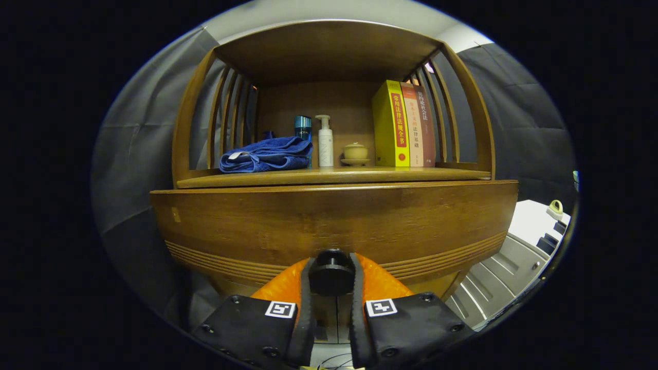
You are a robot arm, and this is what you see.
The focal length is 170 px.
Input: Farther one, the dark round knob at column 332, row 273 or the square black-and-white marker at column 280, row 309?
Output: the dark round knob
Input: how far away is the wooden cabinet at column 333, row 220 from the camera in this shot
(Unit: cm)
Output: roughly 14.8 centimeters
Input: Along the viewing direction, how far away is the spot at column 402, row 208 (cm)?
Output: roughly 14.6 centimeters
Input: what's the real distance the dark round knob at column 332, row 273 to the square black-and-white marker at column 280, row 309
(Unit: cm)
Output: roughly 5.6 centimeters
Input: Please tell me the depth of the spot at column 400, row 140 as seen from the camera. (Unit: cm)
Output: roughly 37.0 centimeters
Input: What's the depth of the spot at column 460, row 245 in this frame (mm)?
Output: roughly 159 millimeters
